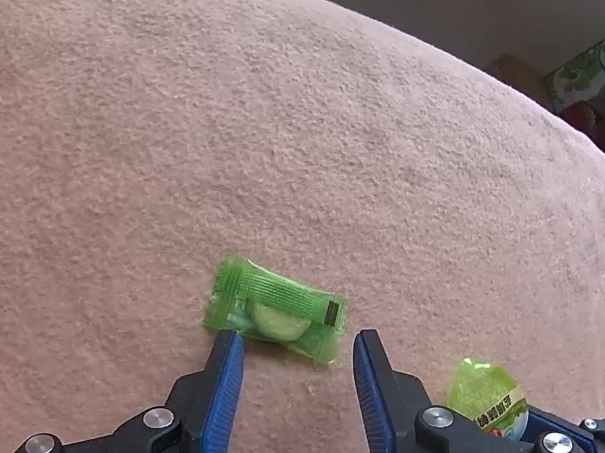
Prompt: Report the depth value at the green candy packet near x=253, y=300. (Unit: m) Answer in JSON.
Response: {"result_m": 0.126}

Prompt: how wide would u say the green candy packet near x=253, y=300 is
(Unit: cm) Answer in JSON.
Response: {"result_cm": 2.1}

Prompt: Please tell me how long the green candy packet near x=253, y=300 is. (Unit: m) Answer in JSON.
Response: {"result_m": 0.046}

